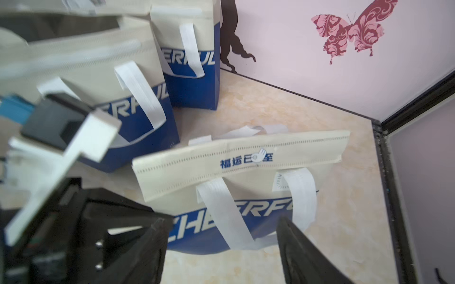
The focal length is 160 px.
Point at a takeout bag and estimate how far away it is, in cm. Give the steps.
Pixel: (228, 184)
Endpoints: (156, 211), (330, 168)
Apparent size = sqrt((330 - 156)^2 + (211 - 168)^2) = 179 px
True size: about 18.3 cm
Depth = focal length * true size / apparent size = 160 * 18.3 / 179 = 16.4 cm
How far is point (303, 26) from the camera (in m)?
0.459
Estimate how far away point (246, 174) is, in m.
0.154
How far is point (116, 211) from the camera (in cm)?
13.6
